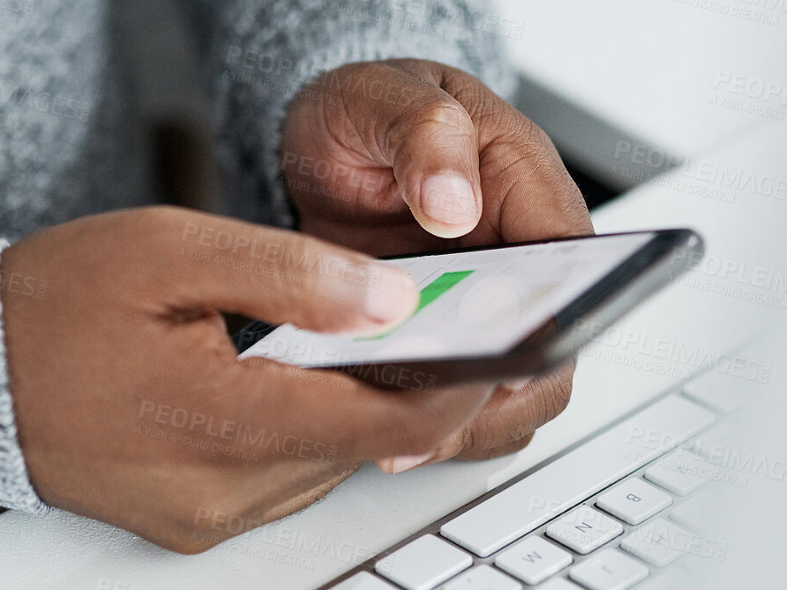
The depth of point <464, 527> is 16.2 inches.
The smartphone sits 15.6 inches from the camera.
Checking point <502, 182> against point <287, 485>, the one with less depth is point <287, 485>.
